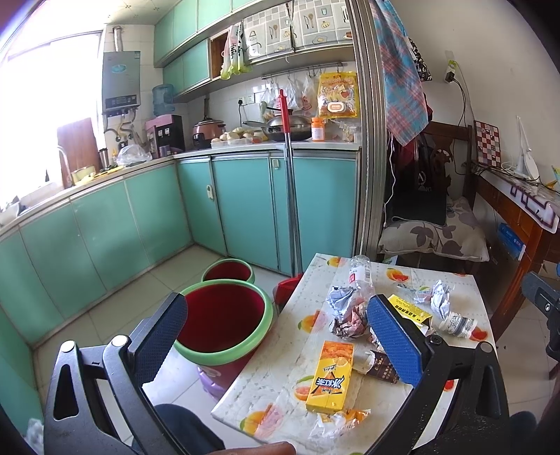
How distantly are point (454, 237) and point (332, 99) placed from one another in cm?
98.2

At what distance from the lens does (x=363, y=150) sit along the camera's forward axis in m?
0.548

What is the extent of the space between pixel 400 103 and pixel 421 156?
642 millimetres

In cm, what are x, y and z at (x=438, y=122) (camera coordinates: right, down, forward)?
(94.5, -62.8, 87.1)

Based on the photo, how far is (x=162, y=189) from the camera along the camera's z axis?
4.594ft

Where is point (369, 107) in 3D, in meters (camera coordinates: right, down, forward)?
(0.258, -0.337, 0.483)

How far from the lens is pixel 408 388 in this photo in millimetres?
250

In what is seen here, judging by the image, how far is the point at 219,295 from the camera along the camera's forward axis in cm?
56.2

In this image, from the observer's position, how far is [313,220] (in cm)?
101.6

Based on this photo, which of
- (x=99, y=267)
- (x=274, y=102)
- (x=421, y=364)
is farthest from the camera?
(x=274, y=102)

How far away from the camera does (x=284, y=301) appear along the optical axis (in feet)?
3.295

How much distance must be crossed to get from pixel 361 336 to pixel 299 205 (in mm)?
727

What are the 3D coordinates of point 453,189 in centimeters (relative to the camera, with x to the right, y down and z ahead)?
(105.3, -23.8, 93.7)

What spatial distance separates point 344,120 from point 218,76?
0.985 meters

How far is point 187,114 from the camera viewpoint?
1918 mm

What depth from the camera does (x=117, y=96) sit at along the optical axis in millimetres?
1169

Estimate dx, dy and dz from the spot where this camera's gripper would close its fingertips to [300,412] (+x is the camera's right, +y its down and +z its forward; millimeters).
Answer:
(41, 263, 124)

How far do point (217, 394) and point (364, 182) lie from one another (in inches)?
30.93

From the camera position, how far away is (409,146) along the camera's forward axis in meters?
0.738

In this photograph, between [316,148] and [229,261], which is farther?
[229,261]

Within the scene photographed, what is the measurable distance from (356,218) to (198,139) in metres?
1.242

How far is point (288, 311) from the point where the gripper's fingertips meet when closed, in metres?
0.380

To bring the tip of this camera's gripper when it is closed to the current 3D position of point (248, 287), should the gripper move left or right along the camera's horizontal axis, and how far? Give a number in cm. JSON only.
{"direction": "left", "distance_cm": 6.9}

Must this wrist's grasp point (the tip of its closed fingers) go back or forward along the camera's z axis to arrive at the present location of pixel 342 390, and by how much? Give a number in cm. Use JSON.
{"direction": "forward", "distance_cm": 12.2}

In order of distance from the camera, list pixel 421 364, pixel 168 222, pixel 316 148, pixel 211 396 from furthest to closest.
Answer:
1. pixel 168 222
2. pixel 316 148
3. pixel 211 396
4. pixel 421 364

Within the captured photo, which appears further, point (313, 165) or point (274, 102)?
point (274, 102)
